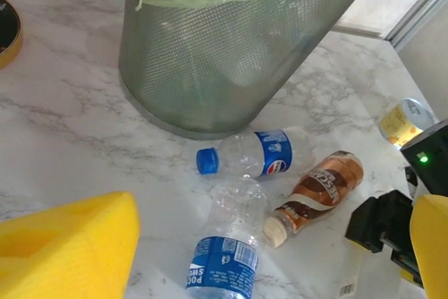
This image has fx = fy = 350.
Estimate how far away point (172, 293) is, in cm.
34.1
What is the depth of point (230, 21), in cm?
30.5
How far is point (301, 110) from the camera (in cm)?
58.6
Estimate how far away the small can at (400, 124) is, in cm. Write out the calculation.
Real span ≈ 9.0 cm
Opposite edges: (384, 136), (424, 107)
Apparent span = √((424 - 384)² + (136 - 107)²) = 49 px
Distance from the camera = focal length × real span / apparent span = 350 × 9.0 / 49 = 64.3 cm
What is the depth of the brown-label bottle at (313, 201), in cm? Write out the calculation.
Real span ≈ 5.0 cm
Opposite edges: (298, 182), (324, 214)
Apparent span = √((324 - 298)² + (214 - 182)²) = 41 px
Distance from the camera = focal length × real span / apparent span = 350 × 5.0 / 41 = 42.7 cm
